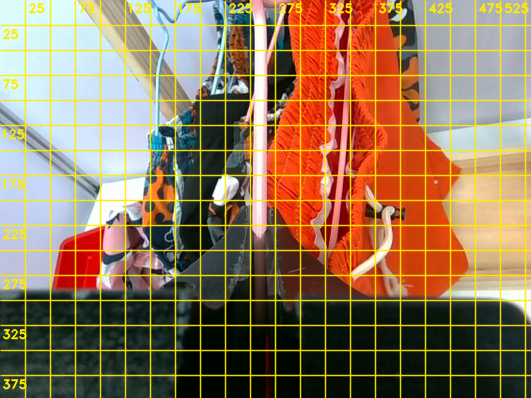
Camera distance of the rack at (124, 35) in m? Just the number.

0.362

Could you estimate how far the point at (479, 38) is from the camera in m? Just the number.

0.555

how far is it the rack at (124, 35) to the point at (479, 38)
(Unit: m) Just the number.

0.507

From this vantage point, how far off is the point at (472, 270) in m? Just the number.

0.598

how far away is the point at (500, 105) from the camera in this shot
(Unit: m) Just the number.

0.655

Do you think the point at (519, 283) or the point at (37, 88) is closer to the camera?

point at (519, 283)

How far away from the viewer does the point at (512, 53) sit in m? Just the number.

0.570

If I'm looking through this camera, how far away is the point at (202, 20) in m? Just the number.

0.567

